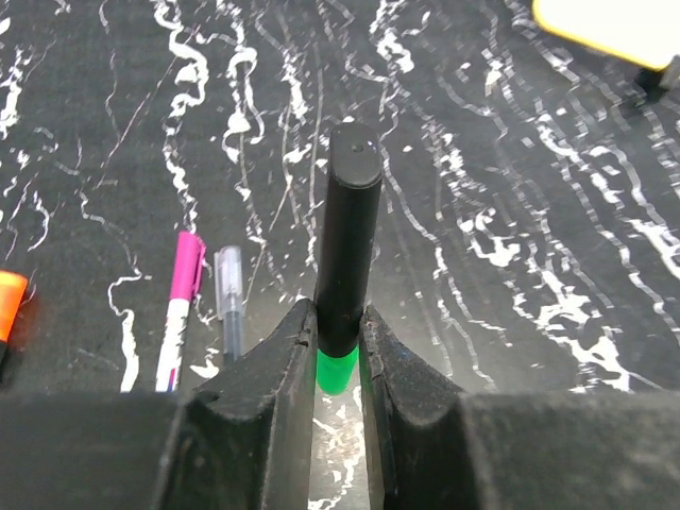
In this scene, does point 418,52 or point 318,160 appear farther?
point 418,52

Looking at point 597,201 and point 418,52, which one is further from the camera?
point 418,52

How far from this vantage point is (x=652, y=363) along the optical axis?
27.1cm

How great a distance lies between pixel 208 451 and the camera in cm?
4.1

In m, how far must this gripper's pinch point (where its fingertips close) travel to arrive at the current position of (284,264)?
0.125

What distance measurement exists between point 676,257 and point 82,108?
1.388ft

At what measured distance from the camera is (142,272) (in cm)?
25.3

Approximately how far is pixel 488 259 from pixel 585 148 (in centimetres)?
15.5

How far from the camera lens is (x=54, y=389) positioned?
8.48 inches

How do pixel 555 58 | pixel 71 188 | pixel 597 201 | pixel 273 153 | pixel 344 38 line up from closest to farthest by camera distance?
pixel 71 188
pixel 273 153
pixel 597 201
pixel 344 38
pixel 555 58

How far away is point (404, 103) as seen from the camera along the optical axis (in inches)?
14.23

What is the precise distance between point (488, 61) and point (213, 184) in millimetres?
276

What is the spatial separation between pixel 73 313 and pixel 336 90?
0.239m

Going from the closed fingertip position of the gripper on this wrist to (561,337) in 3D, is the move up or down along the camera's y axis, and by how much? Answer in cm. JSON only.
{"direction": "down", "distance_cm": 3.0}

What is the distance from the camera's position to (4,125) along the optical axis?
0.956 feet

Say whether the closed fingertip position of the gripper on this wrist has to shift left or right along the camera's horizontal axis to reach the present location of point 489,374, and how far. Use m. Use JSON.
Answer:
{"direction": "right", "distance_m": 0.083}

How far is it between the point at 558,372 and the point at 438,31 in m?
0.321

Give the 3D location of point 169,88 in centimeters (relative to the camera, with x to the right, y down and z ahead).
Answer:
(-12.2, -11.9, 33.1)

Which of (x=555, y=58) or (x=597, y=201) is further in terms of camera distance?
(x=555, y=58)

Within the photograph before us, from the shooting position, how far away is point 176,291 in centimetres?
24.1

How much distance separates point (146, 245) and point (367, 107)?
0.192 metres

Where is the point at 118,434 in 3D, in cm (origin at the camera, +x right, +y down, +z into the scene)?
(-1.6, 1.3, 3.3)

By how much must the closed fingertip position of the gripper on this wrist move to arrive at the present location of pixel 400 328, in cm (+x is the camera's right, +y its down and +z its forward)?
(3.4, 2.2, 10.9)

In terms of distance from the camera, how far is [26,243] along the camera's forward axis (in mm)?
252

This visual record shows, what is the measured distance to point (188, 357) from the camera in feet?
0.765

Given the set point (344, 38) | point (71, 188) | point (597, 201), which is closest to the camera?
point (71, 188)

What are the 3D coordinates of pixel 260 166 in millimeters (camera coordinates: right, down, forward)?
(-52, -59, 306)
